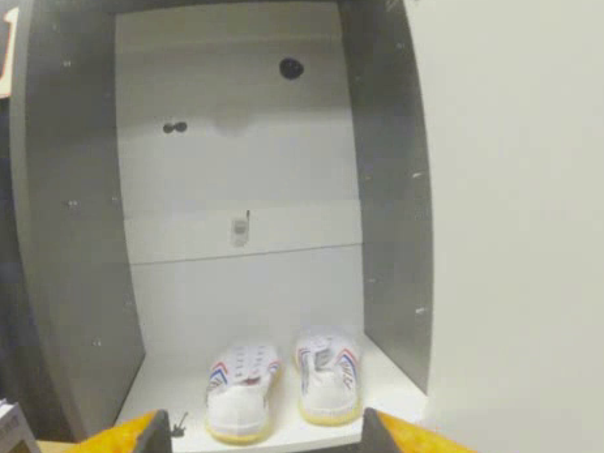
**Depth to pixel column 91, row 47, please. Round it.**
About 46 centimeters.

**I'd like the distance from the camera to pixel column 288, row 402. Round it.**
Pixel column 288, row 402 sits about 43 centimeters away.

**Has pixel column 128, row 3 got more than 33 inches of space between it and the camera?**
nope

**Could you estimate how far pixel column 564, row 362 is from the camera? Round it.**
I'd estimate 22 centimeters.

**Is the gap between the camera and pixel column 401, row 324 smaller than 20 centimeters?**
nope

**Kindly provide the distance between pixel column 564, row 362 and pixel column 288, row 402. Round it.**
About 30 centimeters apart.

